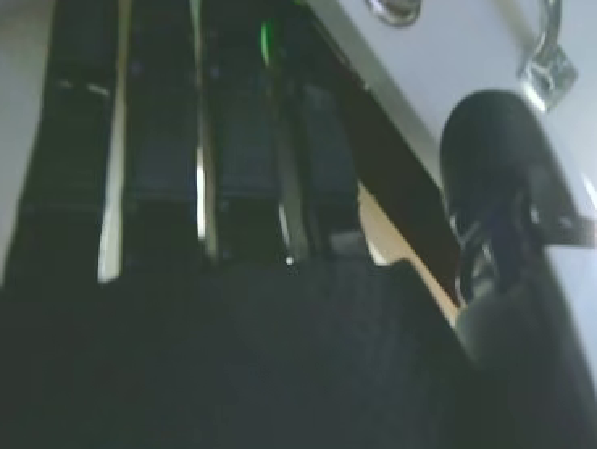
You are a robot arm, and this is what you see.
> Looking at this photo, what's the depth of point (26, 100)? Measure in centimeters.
approx. 34.2 centimeters
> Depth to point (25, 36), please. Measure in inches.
approx. 13.4 inches
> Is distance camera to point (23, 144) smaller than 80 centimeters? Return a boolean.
true
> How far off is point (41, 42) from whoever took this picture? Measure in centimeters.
approx. 34.4 centimeters
